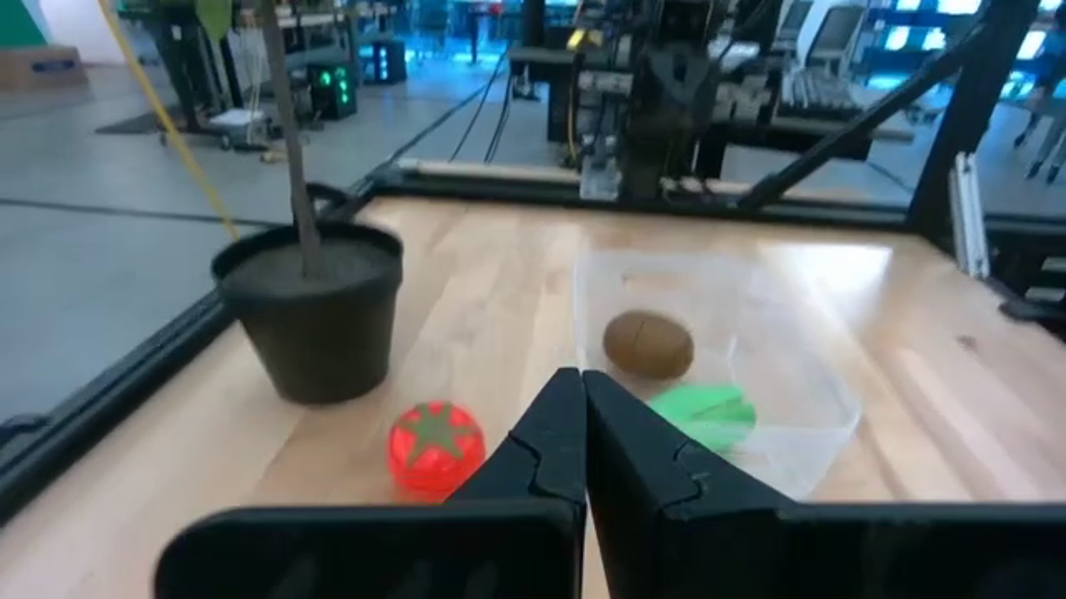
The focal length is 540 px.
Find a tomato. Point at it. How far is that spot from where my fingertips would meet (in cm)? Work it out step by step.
Where the fingertips would meet: pixel (587, 399), depth ≈ 11.0 cm
Tomato: pixel (437, 448), depth ≈ 28.8 cm
Ahead = object depth - fingertip depth = 28.8 - 11.0 = 17.8 cm
Right of the fingertips ≈ -6.4 cm
Down from the fingertips ≈ 5.8 cm
Straight-line distance = √(ahead² + right² + down²) = √(17.8² + (-6.4)² + 5.8²) = 19.8 cm
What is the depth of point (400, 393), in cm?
38.8
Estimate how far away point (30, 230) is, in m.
2.60
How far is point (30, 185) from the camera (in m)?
3.12
